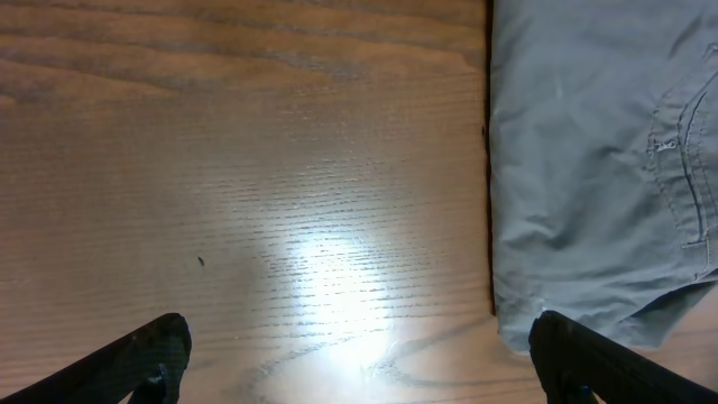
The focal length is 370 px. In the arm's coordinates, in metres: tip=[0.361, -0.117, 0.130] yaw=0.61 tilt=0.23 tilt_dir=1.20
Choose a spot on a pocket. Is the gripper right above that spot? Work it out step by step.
Pocket: pixel (677, 138)
Going straight down, the gripper lands at: (317, 184)
Error right in the image: about 0.258 m
Error up in the image: about 0.026 m
Image right, in the arm's axes = (cos(yaw), sin(yaw)) = (cos(0.61), sin(0.61)) = (0.820, 0.573)
Image up, in the arm's axes = (-sin(yaw), cos(yaw)) = (-0.573, 0.820)
Move = error right * image right + error up * image up = 0.258 * (0.820, 0.573) + 0.026 * (-0.573, 0.820) = (0.197, 0.169) m
New position = tip + move = (0.361, -0.117) + (0.197, 0.169) = (0.558, 0.052) m
Length of the move = sqrt(0.197^2 + 0.169^2) = 0.260 m
Lined up (within 0.02 m)? 0.260 >= 0.02, so no
